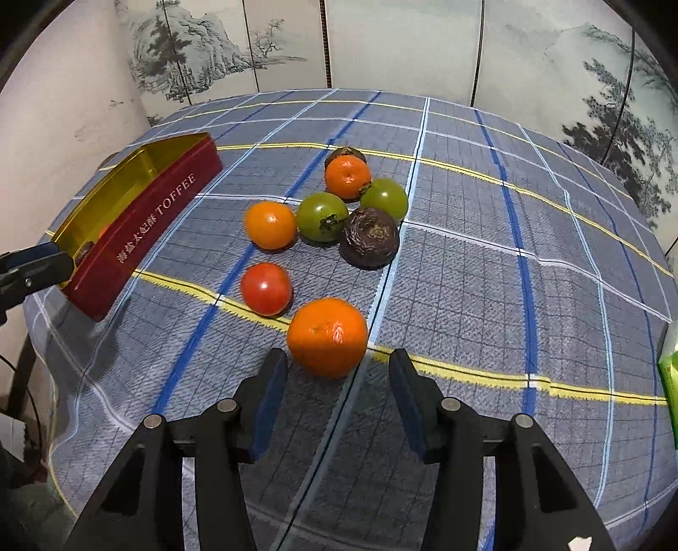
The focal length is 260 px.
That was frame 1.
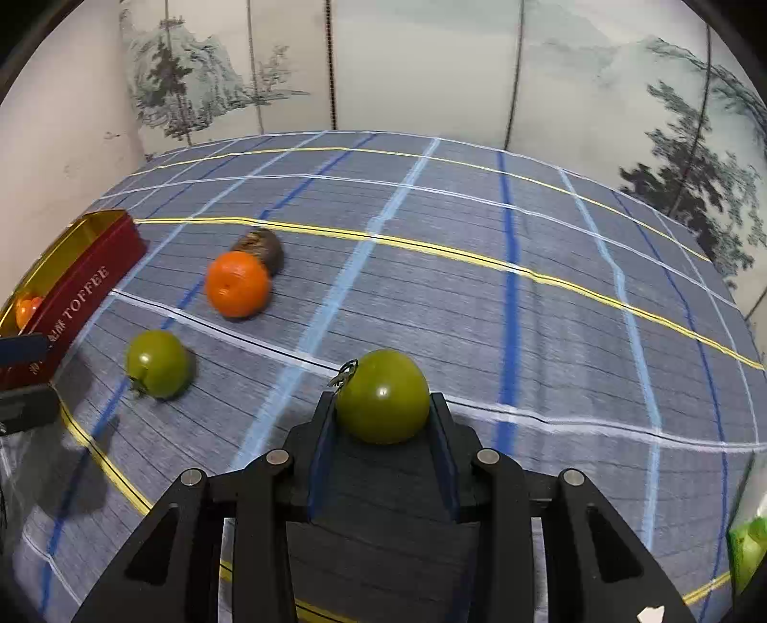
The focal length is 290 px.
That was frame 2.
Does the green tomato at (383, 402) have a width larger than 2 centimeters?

yes

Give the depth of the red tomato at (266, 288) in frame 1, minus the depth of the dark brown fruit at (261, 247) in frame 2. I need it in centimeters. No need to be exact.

-3 centimeters

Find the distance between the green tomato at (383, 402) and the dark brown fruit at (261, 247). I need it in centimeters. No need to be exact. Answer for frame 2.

approx. 13 centimeters

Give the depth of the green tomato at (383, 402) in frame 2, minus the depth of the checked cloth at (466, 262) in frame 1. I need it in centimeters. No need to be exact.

-7 centimeters

